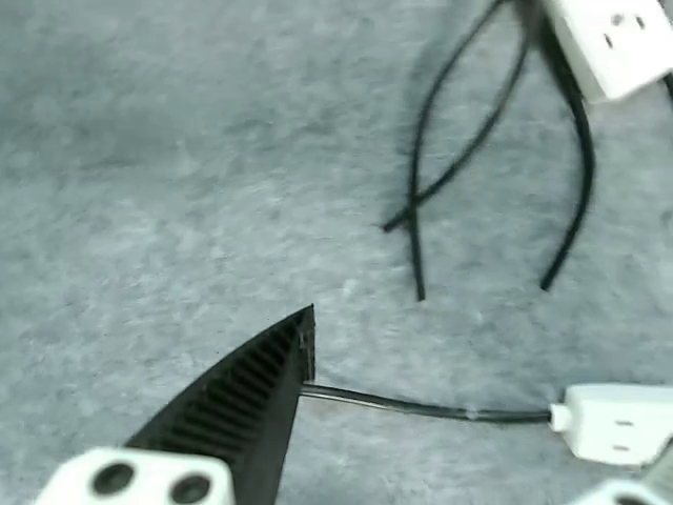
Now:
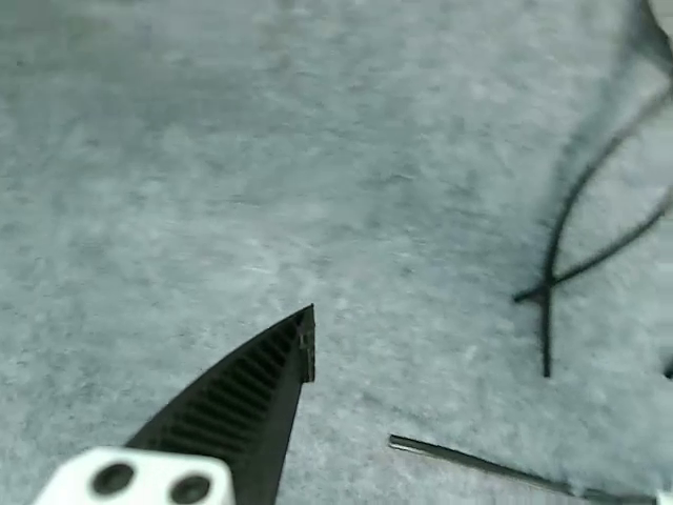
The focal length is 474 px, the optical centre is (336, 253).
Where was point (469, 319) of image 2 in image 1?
[345, 254]
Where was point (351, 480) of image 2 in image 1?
hidden
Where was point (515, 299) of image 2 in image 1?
[385, 228]
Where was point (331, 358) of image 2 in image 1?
[215, 309]
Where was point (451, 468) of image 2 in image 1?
[351, 408]
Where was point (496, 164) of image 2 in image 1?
[345, 98]
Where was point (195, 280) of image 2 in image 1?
[76, 247]
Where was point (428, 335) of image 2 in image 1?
[309, 275]
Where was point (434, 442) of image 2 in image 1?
[330, 383]
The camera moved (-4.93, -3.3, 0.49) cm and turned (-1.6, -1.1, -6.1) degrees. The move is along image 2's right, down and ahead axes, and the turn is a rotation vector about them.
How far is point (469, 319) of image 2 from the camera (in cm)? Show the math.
In image 1: (345, 254)
Lens distortion: small
With the camera's turn undone = (345, 254) rotated by (1.6, 1.1, 6.1) degrees = (355, 242)
Disparity in x = 355 - 469 = -114 px
Pixels from centre = 355 - 336 = 19 px
Depth = (focal length × move right - pixels from centre × move ahead) / disparity = (474 × (-4.93) - 19 × 0.49) / (-114) = (-2336.82 - 9.31) / (-114) = -2346.13 / (-114) = 20.6 cm
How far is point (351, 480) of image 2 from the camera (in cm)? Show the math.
In image 1: hidden, so can't triangulate
Depth ≈ 22.8 cm
